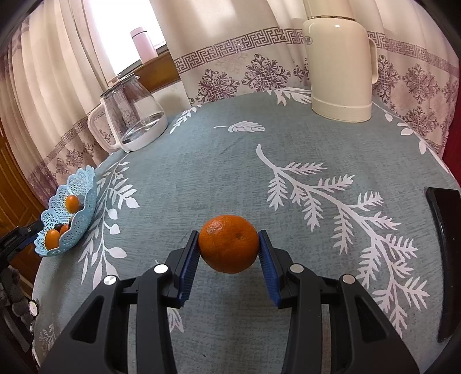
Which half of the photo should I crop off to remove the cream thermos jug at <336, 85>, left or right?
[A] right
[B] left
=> A
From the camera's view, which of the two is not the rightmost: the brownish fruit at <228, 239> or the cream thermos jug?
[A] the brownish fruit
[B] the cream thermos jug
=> A
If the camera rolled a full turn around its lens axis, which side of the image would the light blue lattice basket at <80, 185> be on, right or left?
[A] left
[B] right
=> A
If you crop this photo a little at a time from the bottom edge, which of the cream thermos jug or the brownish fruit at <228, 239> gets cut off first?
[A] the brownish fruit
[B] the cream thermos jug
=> A
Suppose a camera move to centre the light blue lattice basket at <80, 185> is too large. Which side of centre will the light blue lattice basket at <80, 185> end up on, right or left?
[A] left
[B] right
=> B
